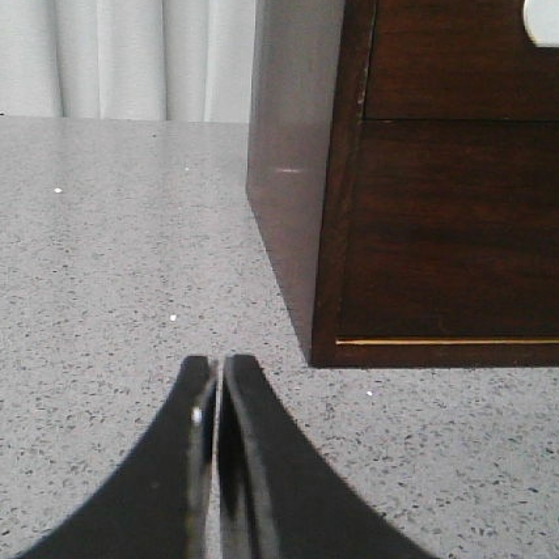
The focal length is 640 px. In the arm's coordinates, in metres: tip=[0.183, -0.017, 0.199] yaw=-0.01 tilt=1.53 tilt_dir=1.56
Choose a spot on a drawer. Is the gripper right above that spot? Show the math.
Drawer: pixel (456, 36)
Going straight down, the gripper lands: below the picture
Offset right in the picture ≈ 0.091 m
Offset up in the picture ≈ 0.162 m
Picture right, in the arm's axes = (cos(yaw), sin(yaw)) = (cos(-0.01), sin(-0.01)) = (1.000, -0.010)
Picture up, in the arm's axes = (-sin(yaw), cos(yaw)) = (0.010, 1.000)
Move = offset right * picture right + offset up * picture up = 0.091 * (1.000, -0.010) + 0.162 * (0.010, 1.000) = (0.093, 0.161) m
New position = tip + move = (0.183, -0.017) + (0.093, 0.161) = (0.276, 0.144) m
Length of the move = sqrt(0.093^2 + 0.161^2) = 0.186 m
Lined up (within 0.02 m)? 0.186 >= 0.02, so no
